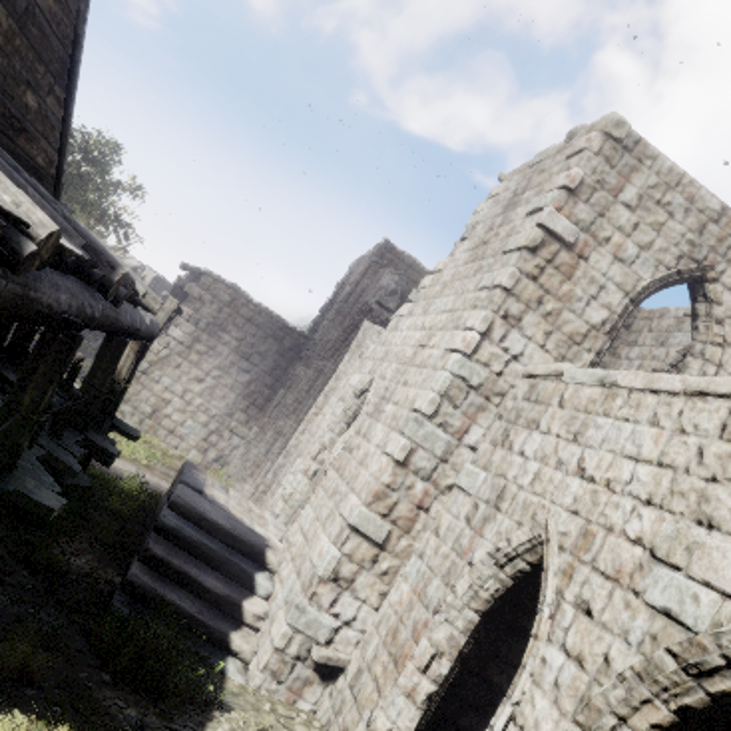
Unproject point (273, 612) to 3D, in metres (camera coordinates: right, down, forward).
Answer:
(-1.54, 4.05, 10.92)

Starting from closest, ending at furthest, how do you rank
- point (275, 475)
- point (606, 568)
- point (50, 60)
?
1. point (606, 568)
2. point (50, 60)
3. point (275, 475)

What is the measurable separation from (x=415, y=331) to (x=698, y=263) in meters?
5.41

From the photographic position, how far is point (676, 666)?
5397 mm

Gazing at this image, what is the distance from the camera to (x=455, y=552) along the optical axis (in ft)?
30.7

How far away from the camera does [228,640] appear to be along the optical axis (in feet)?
33.9

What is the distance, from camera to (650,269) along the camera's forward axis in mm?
11220

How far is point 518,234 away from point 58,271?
803 centimetres

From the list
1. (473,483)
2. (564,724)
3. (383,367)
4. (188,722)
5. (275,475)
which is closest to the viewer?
(564,724)

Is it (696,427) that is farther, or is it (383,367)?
(383,367)

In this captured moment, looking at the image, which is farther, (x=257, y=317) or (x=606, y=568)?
(x=257, y=317)

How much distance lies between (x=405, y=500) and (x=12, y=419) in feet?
19.4

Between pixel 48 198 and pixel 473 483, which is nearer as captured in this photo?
pixel 48 198

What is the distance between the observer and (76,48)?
8.31m

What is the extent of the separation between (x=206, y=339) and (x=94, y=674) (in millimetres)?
17044

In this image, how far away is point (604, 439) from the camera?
7.89 m

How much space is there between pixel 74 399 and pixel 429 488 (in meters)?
5.74

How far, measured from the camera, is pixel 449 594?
343 inches

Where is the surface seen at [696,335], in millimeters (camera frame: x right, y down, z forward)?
(5892, -586, 11679)

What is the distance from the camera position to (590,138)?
1098 cm

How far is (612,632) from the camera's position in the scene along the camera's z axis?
617cm

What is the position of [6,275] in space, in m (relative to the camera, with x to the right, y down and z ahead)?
(-2.74, -0.69, 4.70)

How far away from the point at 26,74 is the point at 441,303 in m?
8.41
